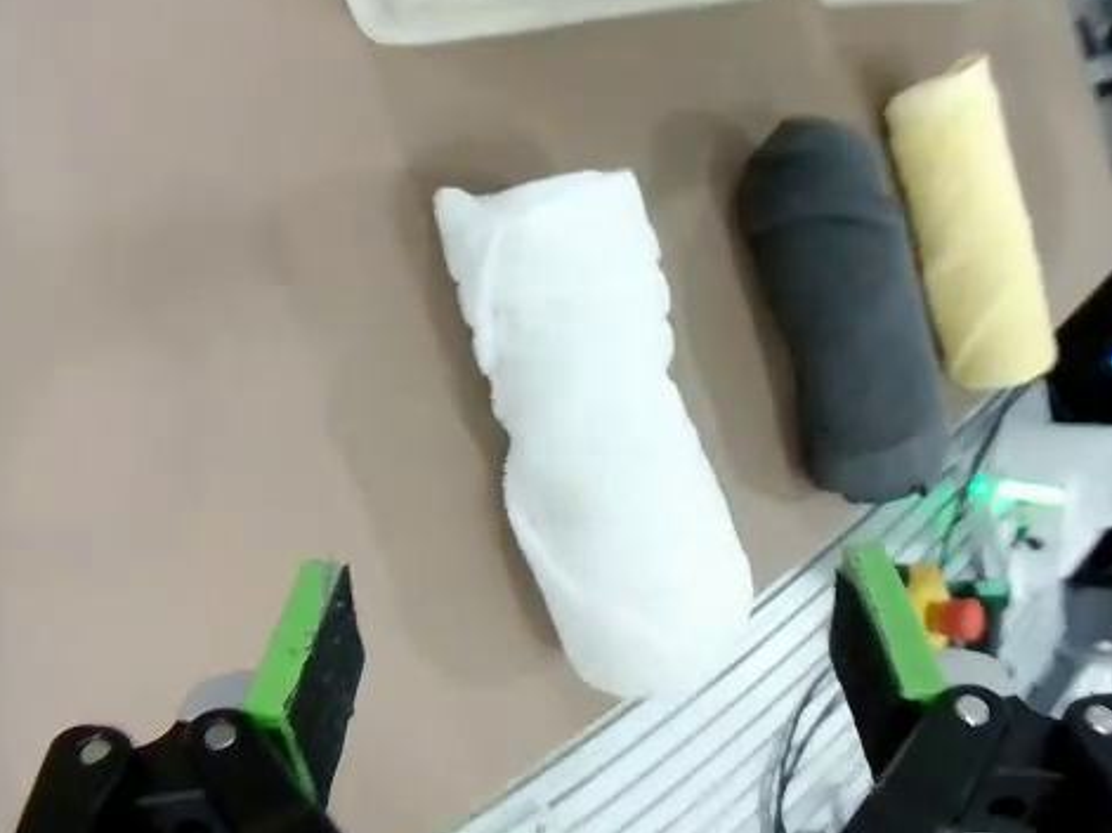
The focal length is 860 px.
[request] Suppose the image is mirrored so that its top and bottom trade places. Is the pale yellow towel seen at [978, 263] then on the left or right side?
[reply] right
[request] Suppose the pale yellow towel seen at [978, 263] gets nudged to the right in the picture; would it end up more centred?
[reply] no
[request] If the image were rotated by four quarter turns, would the dark grey towel seen at [822, 218] sit on the left or right?
[reply] right
